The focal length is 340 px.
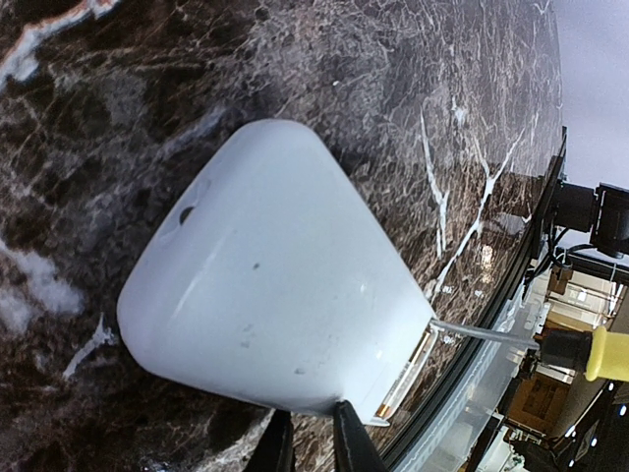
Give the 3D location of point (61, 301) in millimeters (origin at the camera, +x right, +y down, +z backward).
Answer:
(-46, 12, -51)

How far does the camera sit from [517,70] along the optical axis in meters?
0.197

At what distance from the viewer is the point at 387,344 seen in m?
0.099

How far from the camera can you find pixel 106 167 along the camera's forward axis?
52 millimetres

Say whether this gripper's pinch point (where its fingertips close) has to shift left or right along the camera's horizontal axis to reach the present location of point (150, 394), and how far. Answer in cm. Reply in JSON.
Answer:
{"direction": "left", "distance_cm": 3.9}

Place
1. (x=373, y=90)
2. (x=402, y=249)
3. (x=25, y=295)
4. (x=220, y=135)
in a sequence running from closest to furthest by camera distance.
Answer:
(x=25, y=295)
(x=220, y=135)
(x=373, y=90)
(x=402, y=249)

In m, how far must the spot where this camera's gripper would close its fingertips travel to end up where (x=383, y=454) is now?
0.133

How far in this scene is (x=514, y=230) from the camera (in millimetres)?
261

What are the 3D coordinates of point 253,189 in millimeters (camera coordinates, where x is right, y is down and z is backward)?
(-9, -8, -54)

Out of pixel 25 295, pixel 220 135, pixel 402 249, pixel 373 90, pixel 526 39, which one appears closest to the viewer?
pixel 25 295

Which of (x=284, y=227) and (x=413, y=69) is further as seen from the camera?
(x=413, y=69)

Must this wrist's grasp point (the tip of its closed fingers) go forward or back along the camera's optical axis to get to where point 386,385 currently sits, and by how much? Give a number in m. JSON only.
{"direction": "forward", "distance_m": 0.020}

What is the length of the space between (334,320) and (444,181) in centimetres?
9.4

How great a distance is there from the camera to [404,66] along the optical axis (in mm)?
102

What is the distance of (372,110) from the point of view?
0.316 ft

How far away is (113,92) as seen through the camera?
50mm

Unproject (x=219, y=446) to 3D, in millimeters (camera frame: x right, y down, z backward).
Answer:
(-26, 63, -86)

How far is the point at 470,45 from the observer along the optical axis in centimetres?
13.5

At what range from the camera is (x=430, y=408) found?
0.718 feet

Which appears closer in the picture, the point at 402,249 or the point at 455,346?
the point at 402,249

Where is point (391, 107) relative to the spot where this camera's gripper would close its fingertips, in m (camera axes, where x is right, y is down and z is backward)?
(0.025, -0.096, -0.010)

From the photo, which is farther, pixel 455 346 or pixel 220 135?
pixel 455 346

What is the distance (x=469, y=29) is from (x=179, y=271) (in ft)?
0.553

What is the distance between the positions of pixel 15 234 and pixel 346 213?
0.211 ft

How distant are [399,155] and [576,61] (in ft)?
1.881

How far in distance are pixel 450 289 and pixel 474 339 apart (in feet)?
0.351

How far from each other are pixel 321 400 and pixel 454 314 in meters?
0.139
